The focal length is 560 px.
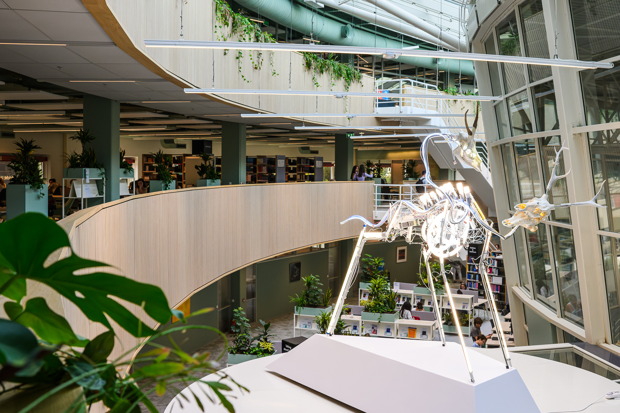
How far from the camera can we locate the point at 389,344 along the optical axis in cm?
577

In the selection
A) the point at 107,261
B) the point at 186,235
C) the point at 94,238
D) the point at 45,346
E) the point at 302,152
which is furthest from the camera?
the point at 302,152

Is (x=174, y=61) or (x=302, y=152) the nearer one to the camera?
(x=174, y=61)

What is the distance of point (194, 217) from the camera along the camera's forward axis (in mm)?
9430

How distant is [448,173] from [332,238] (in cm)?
1153

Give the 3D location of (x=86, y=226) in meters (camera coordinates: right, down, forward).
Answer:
(-1.84, 0.16, 4.97)

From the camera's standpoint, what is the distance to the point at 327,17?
17719 millimetres

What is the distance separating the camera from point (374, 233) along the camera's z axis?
6.13 metres

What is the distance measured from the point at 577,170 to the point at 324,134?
1397 centimetres

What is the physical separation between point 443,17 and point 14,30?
1230cm

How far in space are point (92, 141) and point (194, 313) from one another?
10.2 metres

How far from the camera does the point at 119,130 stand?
34.6 feet

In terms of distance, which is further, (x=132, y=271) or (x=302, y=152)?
(x=302, y=152)

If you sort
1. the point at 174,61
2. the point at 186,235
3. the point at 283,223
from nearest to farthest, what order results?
the point at 174,61
the point at 186,235
the point at 283,223

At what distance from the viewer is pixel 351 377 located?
5.38m

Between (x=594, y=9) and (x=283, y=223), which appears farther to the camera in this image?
(x=283, y=223)

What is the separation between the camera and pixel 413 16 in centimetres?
1442

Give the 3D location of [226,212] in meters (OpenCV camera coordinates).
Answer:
(-1.52, 0.11, 10.74)

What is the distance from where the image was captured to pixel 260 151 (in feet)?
94.5

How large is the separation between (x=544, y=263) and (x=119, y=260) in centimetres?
615

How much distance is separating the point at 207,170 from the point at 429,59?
11.5 m

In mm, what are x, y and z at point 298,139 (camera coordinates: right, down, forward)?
(-421, -2735, 23111)

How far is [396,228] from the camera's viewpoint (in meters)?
6.02
